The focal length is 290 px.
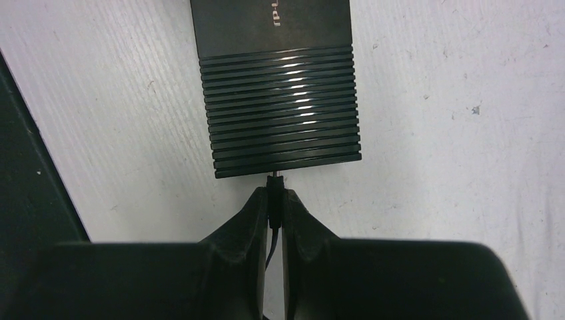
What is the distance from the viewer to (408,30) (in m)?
0.150

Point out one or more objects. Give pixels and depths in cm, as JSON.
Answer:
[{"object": "thin black plug", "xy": [273, 185], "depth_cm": 13.6}, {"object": "switch", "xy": [280, 100], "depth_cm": 12.2}]

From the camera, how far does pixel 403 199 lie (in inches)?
6.48

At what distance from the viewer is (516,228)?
0.175 metres

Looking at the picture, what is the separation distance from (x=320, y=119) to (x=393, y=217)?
3.19 inches

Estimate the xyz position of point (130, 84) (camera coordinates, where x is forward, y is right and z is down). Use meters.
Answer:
(0.140, -0.073, -0.037)

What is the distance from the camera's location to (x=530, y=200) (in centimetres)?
17.3

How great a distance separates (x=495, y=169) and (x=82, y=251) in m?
0.201

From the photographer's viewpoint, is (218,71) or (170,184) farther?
(170,184)

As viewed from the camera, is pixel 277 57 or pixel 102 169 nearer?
pixel 277 57

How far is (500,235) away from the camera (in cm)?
17.5

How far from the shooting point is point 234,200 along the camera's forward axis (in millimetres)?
155

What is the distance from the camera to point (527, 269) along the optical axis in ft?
0.594

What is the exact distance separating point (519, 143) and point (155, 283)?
0.206 m

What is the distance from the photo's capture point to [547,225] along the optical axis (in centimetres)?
17.7

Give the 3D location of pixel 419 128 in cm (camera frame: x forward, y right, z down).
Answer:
(15.9, 7.7, -1.7)

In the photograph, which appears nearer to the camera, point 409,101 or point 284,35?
point 284,35

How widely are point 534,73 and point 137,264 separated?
21.3cm
